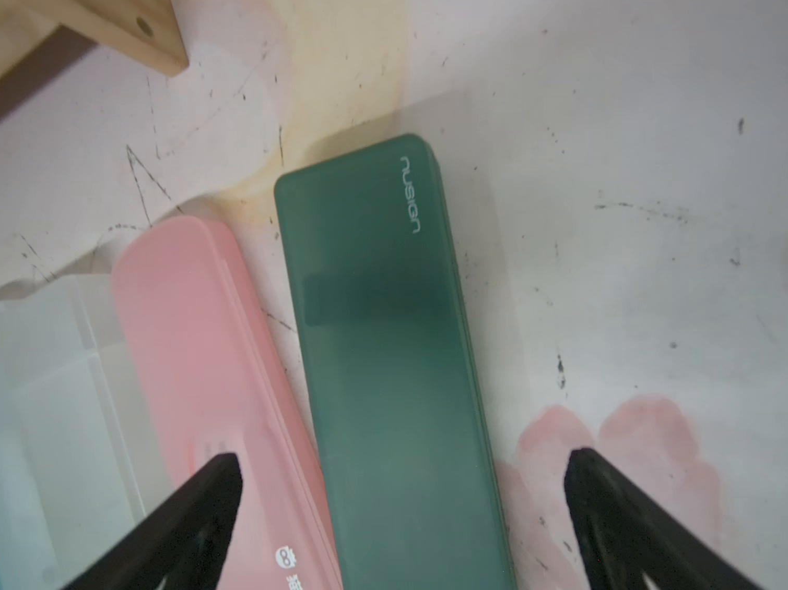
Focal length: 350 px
Measured along the approach axis, the fingertips are short of the frosted pink pencil case at (214, 386) by 0.073 m.
I need to move sideways to line up with the frosted pink pencil case at (214, 386), and the move is 0.096 m left.
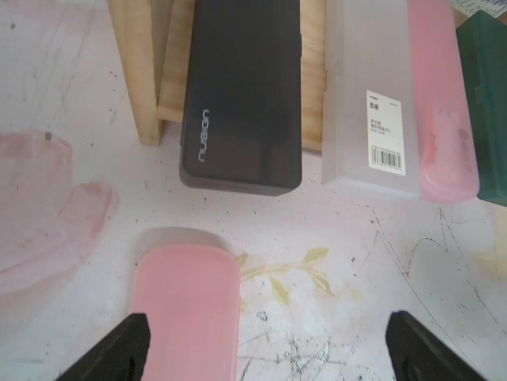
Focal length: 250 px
Measured along the approach axis, the fingertips are short of the pink case at (448, 164) by 0.131 m.
I need to move sideways to line up with the pink case at (448, 164), and the move is 0.149 m right.
